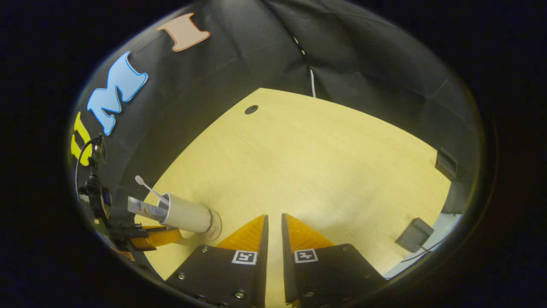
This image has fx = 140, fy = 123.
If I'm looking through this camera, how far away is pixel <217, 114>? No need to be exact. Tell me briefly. Maybe 23 inches.
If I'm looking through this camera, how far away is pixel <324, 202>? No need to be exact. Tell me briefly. Maybe 9 inches.
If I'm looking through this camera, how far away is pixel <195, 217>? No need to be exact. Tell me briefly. Maybe 9 inches.
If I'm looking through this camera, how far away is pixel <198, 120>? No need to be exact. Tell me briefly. Maybe 21 inches.
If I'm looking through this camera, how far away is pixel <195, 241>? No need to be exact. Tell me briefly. Maybe 10 inches.
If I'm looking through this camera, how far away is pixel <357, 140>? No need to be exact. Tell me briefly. Maybe 10 inches.
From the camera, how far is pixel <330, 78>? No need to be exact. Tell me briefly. The camera is 19 inches from pixel <330, 78>.
